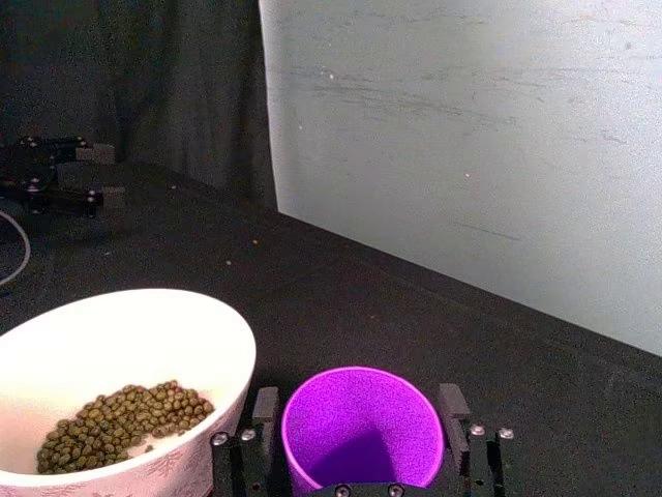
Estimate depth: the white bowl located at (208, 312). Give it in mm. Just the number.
251
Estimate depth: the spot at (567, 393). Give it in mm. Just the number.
301
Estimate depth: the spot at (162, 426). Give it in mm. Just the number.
236
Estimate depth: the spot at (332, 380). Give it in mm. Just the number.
162
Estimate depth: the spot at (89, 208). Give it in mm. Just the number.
352
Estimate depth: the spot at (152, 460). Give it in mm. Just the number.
150
